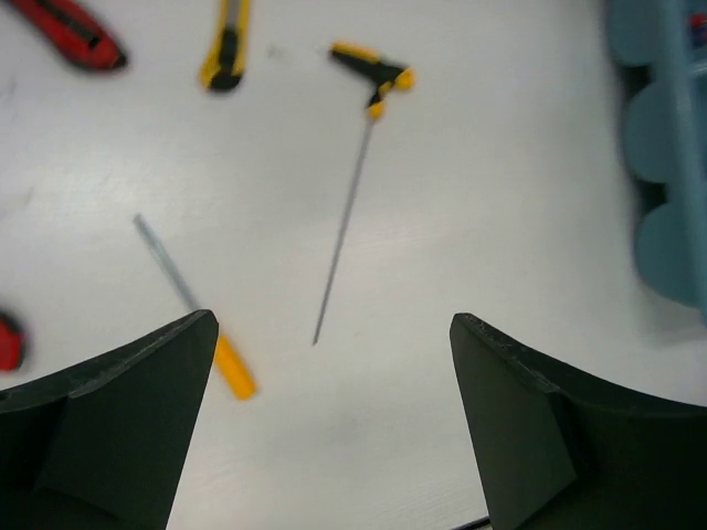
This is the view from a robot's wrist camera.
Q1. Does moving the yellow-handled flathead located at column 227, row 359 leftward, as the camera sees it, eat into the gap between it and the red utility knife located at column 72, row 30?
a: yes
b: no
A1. a: yes

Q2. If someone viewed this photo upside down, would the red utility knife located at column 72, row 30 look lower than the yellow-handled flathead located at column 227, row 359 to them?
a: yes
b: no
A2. a: yes

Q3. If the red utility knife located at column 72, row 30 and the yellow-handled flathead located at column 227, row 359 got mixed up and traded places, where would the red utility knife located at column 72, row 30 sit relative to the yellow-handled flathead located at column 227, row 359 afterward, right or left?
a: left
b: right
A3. b: right

